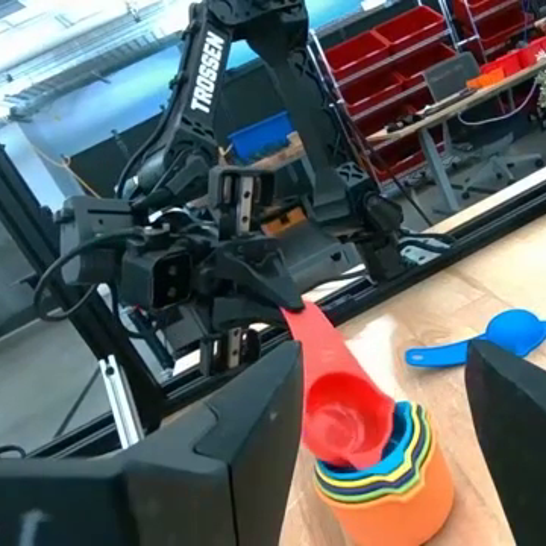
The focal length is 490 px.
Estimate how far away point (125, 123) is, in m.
4.214
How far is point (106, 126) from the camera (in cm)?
420.3
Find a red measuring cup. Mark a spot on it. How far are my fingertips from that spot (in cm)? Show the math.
Where the fingertips would meet: at (382, 359), depth ≈ 10.9 cm
Red measuring cup: at (349, 410), depth ≈ 29.6 cm
Ahead = object depth - fingertip depth = 29.6 - 10.9 = 18.7 cm
Right of the fingertips ≈ -0.2 cm
Down from the fingertips ≈ 6.3 cm
Total distance = sqrt(ahead^2 + right^2 + down^2) = sqrt(18.7^2 + (-0.2)^2 + 6.3^2) = 19.7 cm
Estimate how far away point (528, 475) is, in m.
0.078
